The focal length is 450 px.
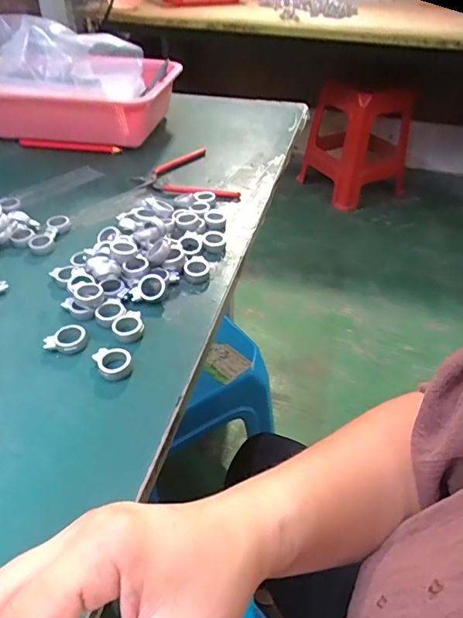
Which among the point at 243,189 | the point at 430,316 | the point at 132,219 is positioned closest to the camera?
the point at 132,219

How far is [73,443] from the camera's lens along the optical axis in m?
0.32

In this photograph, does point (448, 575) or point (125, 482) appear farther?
point (125, 482)

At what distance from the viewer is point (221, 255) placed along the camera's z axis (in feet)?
1.58

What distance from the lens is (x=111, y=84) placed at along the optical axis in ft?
2.33

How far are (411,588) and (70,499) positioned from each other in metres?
0.20

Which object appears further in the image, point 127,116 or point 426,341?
point 426,341

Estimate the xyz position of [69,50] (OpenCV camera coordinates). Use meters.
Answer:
(-0.209, -0.333, 0.586)

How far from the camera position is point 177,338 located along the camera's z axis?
0.39 meters

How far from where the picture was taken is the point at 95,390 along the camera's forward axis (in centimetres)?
34.8

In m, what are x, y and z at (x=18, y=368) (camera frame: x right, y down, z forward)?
(-0.170, 0.047, 0.362)

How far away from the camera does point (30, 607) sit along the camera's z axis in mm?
153

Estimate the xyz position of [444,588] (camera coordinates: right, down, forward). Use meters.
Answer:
(0.089, 0.116, 0.189)

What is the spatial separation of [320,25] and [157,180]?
971 mm

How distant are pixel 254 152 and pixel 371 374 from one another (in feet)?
2.80

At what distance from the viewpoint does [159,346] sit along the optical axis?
0.38m

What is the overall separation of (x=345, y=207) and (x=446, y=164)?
21.86 inches

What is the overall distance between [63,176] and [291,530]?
578 millimetres

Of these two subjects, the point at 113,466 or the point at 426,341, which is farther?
the point at 426,341

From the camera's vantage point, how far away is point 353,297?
1558 millimetres

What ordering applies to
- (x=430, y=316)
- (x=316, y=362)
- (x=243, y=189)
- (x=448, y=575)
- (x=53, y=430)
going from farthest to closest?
1. (x=430, y=316)
2. (x=316, y=362)
3. (x=243, y=189)
4. (x=53, y=430)
5. (x=448, y=575)

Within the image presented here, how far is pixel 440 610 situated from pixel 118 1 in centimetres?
173.8

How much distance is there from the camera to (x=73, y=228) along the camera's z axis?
0.52m
